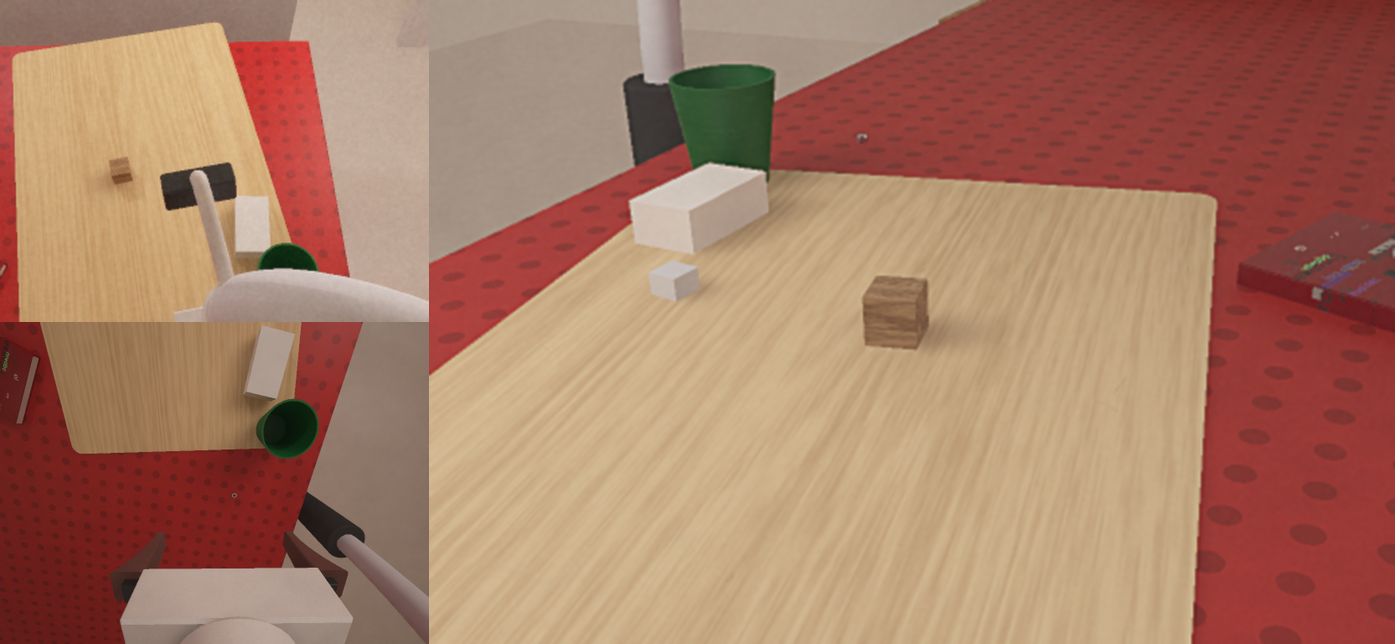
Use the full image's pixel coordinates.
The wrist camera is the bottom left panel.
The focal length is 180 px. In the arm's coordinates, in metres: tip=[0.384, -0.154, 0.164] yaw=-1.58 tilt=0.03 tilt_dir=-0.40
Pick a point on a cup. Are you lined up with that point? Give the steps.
Cup: at (288, 429)
Spot straight below the gripper: (216, 474)
Gap right in the picture ≈ 0.138 m
Gap up in the picture ≈ 0.093 m
Picture right, in the arm's axes = (cos(yaw), sin(yaw)) = (cos(-1.58), sin(-1.58)) = (-0.009, -1.000)
Picture up, in the arm's axes = (-sin(yaw), cos(yaw)) = (1.000, -0.009)
Move = gap right * picture right + gap up * picture up = 0.138 * (-0.009, -1.000) + 0.093 * (1.000, -0.009) = (0.092, -0.139) m
Target = tip + move = (0.384, -0.154) + (0.092, -0.139) = (0.476, -0.293) m
Length of the move = sqrt(0.092^2 + (-0.139)^2) = 0.167 m
Lined up (within 0.02 m)? 0.167 >= 0.02, so no
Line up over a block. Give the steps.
Block: at (268, 363)
Spot straight below the gripper: (216, 474)
Gap right in the picture ≈ 0.084 m
Gap up in the picture ≈ 0.198 m
Picture right, in the arm's axes = (cos(yaw), sin(yaw)) = (cos(-1.58), sin(-1.58)) = (-0.009, -1.000)
Picture up, in the arm's axes = (-sin(yaw), cos(yaw)) = (1.000, -0.009)
Move = gap right * picture right + gap up * picture up = 0.084 * (-0.009, -1.000) + 0.198 * (1.000, -0.009) = (0.197, -0.086) m
Target = tip + move = (0.384, -0.154) + (0.197, -0.086) = (0.581, -0.240) m
Length of the move = sqrt(0.197^2 + (-0.086)^2) = 0.215 m
Lined up to begin with (within 0.02 m)? 0.215 >= 0.02, so no
